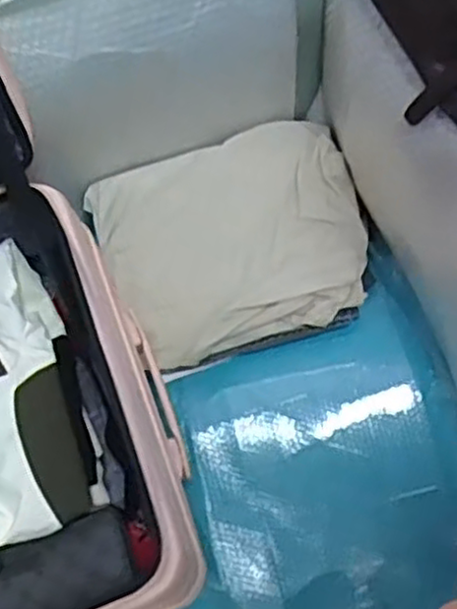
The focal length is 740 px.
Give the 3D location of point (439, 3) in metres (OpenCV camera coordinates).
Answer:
(0.182, -0.260, 0.627)

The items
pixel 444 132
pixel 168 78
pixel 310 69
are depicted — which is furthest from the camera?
pixel 310 69

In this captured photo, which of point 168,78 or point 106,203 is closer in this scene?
point 168,78

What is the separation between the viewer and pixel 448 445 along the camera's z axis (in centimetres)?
80.9

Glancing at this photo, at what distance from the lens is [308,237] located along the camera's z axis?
84.3 centimetres

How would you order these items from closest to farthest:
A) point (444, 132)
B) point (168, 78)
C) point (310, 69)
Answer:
point (444, 132)
point (168, 78)
point (310, 69)

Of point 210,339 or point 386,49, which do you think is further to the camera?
point 210,339

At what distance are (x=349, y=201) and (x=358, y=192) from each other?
0.050 feet

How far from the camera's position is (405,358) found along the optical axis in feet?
2.765

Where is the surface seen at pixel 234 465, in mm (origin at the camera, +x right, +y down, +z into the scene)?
(7, 178, 813)

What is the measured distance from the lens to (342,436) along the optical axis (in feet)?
2.684

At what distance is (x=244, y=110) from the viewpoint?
0.865 meters

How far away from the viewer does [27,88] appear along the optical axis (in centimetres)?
73.7

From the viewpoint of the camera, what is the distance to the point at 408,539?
0.800 m

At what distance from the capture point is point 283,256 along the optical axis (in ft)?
2.741

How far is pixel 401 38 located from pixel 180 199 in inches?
12.15

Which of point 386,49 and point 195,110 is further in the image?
point 195,110

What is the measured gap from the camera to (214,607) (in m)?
0.791

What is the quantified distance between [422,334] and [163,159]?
366 millimetres

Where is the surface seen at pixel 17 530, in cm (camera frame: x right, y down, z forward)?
(-19.8, 21.3, 70.4)

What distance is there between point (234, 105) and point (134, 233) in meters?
0.188

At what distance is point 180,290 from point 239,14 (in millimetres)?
302

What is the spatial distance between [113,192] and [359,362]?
354 mm
